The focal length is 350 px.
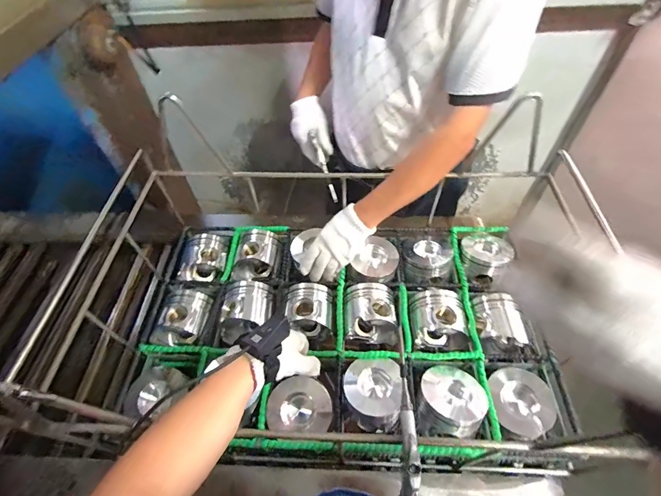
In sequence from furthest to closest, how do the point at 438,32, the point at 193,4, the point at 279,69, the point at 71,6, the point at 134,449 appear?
the point at 279,69 > the point at 193,4 > the point at 71,6 > the point at 438,32 > the point at 134,449

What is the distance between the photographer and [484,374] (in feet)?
2.040

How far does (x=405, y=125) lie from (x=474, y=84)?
0.154 m

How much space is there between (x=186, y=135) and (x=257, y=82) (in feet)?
0.956

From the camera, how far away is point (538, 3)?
52.8 centimetres

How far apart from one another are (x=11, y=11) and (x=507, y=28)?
30.54 inches

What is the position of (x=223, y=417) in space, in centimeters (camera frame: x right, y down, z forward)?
(-12.6, 20.0, 40.9)

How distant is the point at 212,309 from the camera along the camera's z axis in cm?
73.9

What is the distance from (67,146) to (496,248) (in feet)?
3.729

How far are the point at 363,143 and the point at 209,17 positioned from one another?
611mm

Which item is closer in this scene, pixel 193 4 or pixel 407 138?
pixel 407 138

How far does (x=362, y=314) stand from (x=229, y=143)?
2.813ft

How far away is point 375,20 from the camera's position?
2.001ft

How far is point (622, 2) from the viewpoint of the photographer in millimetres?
912

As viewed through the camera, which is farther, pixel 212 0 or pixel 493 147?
pixel 493 147

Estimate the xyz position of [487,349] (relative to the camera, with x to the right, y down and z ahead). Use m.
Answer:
(0.324, 0.211, 0.719)

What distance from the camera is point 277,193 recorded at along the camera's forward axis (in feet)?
4.254

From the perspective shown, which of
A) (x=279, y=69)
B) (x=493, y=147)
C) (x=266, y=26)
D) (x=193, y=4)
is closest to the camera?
(x=193, y=4)

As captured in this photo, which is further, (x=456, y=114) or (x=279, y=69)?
(x=279, y=69)

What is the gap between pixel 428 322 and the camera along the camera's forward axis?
0.695m

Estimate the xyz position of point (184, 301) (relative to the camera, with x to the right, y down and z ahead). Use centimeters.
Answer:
(-31.0, 11.4, 73.7)

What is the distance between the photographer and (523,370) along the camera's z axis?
67.7cm

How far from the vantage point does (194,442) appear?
1.257ft
